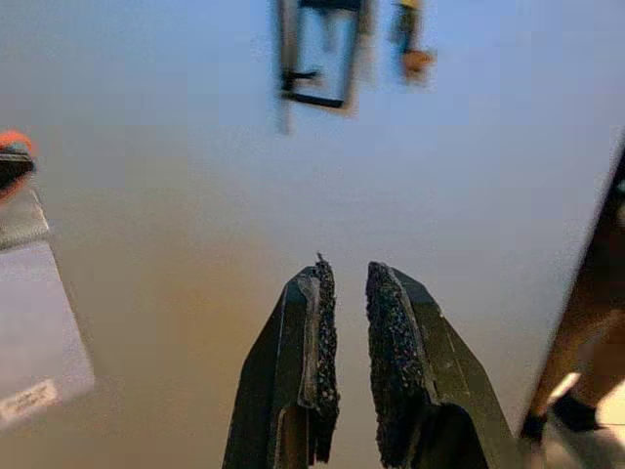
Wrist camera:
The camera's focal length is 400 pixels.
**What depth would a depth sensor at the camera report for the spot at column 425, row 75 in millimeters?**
386 mm

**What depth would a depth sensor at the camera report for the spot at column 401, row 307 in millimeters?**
86 mm

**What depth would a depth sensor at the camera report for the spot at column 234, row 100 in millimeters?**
394 mm

